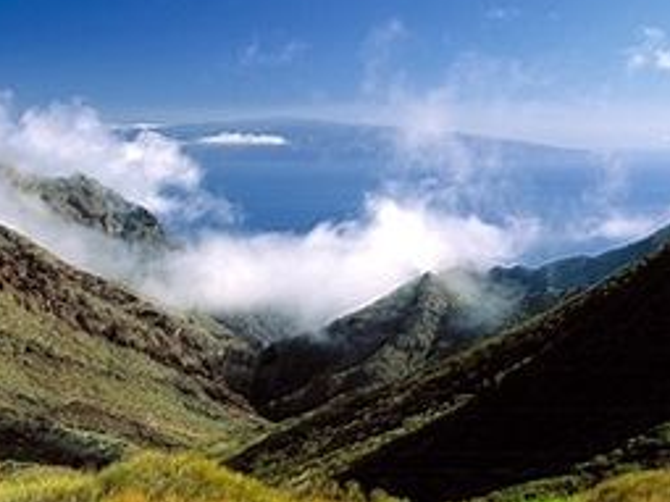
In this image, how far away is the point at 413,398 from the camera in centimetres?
7243

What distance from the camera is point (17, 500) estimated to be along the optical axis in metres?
16.2

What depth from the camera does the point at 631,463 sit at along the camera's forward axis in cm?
3966

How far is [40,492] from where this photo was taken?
16.7 meters

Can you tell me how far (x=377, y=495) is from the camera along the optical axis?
20.6 metres

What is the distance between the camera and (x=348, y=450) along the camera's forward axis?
2553 inches

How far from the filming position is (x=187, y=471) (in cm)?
1771

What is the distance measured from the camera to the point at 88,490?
53.4 feet

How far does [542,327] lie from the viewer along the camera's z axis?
6994 centimetres
